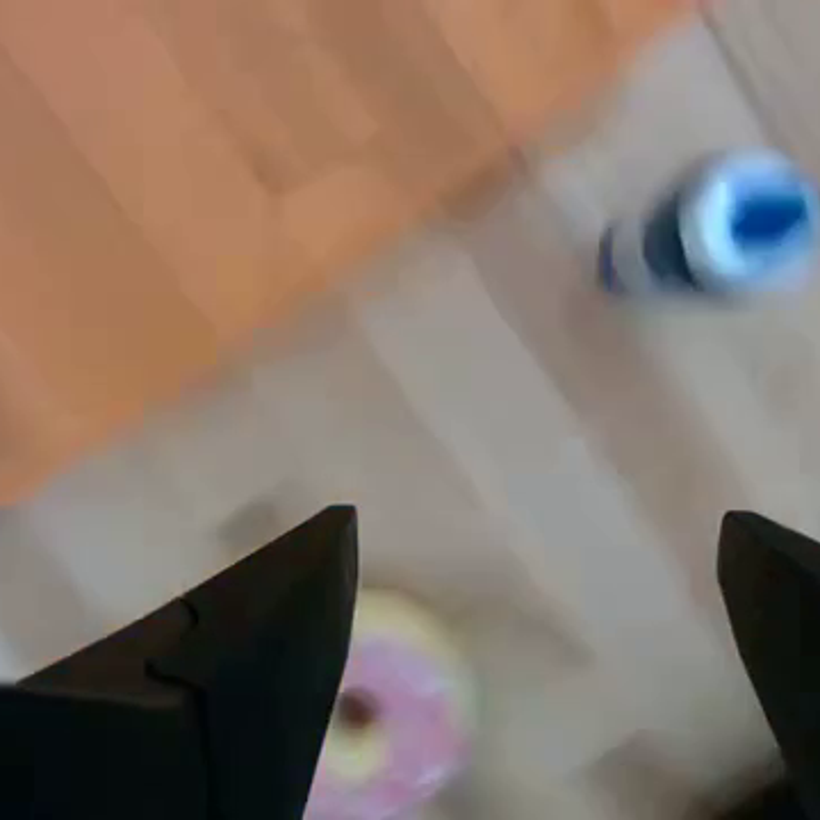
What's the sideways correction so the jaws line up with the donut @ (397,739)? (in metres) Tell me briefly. The side offset from the fingertips to the donut @ (397,739) works out to 0.036 m left.
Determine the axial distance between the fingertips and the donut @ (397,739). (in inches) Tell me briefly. The donut @ (397,739) lies ahead of the gripper tips, along the gripper axis, by 3.8 in.
